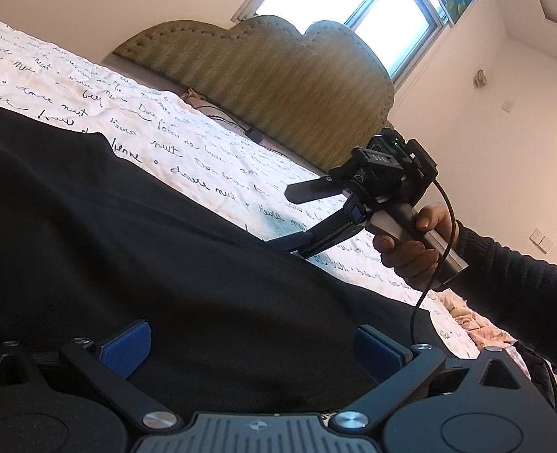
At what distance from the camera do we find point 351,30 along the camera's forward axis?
5.097ft

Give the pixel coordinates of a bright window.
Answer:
(370, 6)

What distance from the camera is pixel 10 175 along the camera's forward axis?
0.451 ft

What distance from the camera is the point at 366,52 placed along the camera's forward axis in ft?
5.516

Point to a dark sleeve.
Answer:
(532, 296)

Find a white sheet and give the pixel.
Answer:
(190, 148)

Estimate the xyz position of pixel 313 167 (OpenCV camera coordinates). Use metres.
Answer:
(0.220, -0.366, 2.010)

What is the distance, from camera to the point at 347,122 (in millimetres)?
1921

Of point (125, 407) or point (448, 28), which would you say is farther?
point (448, 28)

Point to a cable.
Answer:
(450, 240)

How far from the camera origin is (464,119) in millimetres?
2298

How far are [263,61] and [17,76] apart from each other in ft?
4.551

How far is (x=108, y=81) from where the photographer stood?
466mm

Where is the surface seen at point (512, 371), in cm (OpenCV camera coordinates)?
(7.1, 4.1, 7.2)

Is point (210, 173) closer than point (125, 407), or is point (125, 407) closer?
point (125, 407)

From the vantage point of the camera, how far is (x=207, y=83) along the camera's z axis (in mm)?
1405

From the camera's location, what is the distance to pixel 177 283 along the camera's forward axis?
0.180m

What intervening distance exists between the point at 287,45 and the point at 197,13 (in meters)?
0.474

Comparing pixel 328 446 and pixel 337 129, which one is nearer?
pixel 328 446

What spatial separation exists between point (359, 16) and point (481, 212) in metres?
1.556

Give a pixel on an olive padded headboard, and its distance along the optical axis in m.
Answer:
(282, 81), 1.575 m

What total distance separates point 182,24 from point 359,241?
3.955 ft
